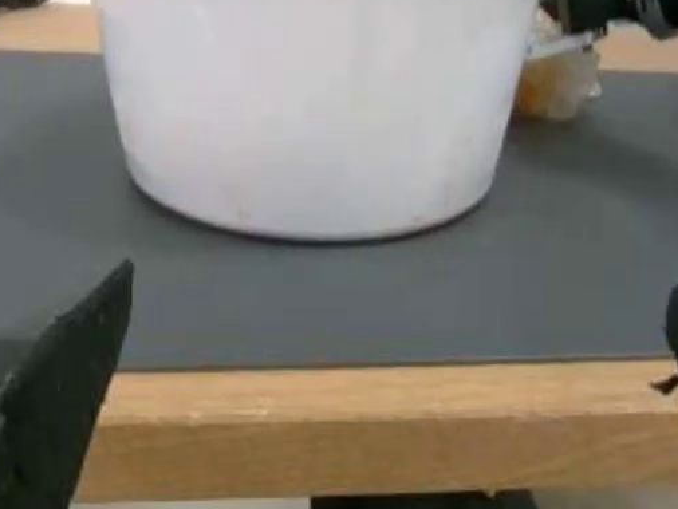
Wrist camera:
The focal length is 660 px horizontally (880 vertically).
Input: What's the z-distance of the spot at pixel <186, 330> from the camera? Use a full sentence.
Output: The spot at pixel <186, 330> lies at roughly 23.4 centimeters from the camera.
Input: Give an estimate of the distance between the spot at pixel <158, 194> and the spot at pixel <118, 48>. Use a full sentence.
Output: distance from the spot at pixel <158, 194> to the spot at pixel <118, 48> is roughly 5.0 centimeters
Input: Which is further into the scene, the spot at pixel <158, 194> or the spot at pixel <106, 454>? Use a full sentence.
Output: Between the spot at pixel <158, 194> and the spot at pixel <106, 454>, the one lying at greater depth is the spot at pixel <158, 194>.
Input: How far is the spot at pixel <118, 48> from me, looking through this camera? Use a full sentence.
Output: From the viewpoint of this photo, the spot at pixel <118, 48> is 27.4 centimeters away.
Input: Along the viewing direction, how far away is the spot at pixel <669, 502>? Use a full sentence.
Output: The spot at pixel <669, 502> has a depth from the camera of 137.9 centimeters.
Input: camera to the spot at pixel <536, 126> distance pls
Use a full sentence.
Output: Looking through the camera, the spot at pixel <536, 126> is about 44.6 centimeters away.
Input: So how far away from us is the spot at pixel <393, 363> in this picture? Use a full sentence.
Output: The spot at pixel <393, 363> appears at a camera distance of 22.3 centimeters.
Input: The spot at pixel <186, 330> from the spot at pixel <536, 126>, distance? Use a full sentence.
Output: The distance separating the spot at pixel <186, 330> and the spot at pixel <536, 126> is roughly 29.7 centimeters.
